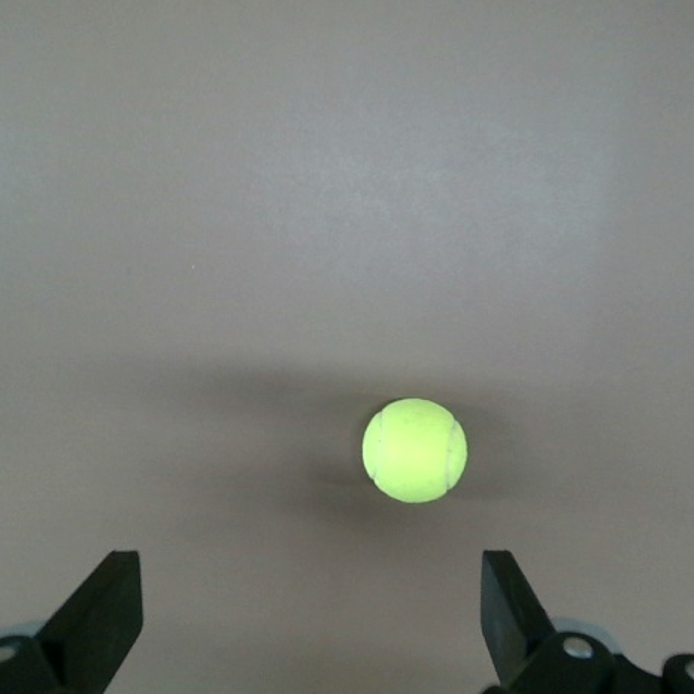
### gripper to the tennis ball at <412, 446>: go left or go right?
right

### How much distance separates the camera from the tennis ball at <412, 446>? (Unit: mm) Digits only.
352

